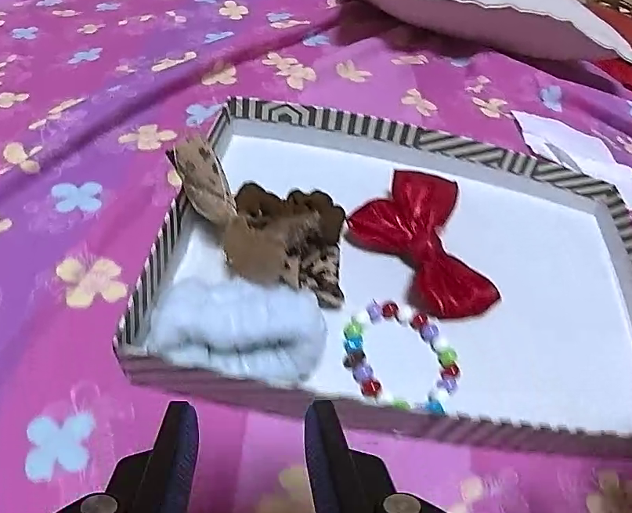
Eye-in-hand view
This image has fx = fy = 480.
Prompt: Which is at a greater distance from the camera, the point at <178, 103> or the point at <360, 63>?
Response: the point at <360, 63>

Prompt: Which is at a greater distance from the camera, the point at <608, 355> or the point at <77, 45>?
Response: the point at <77, 45>

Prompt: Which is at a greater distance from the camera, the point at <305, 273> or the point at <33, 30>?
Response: the point at <33, 30>

